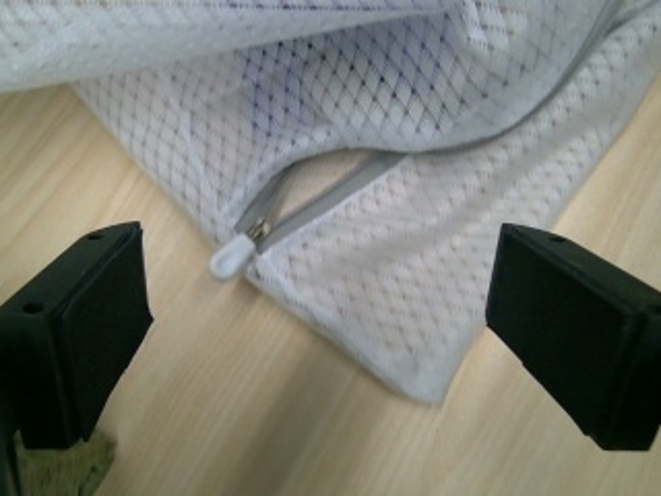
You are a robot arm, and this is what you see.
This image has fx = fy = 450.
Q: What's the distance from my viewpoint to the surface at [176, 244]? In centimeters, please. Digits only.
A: 17.6
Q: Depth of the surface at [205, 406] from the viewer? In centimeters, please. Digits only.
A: 16.3
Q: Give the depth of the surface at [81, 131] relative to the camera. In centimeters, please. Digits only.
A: 18.7
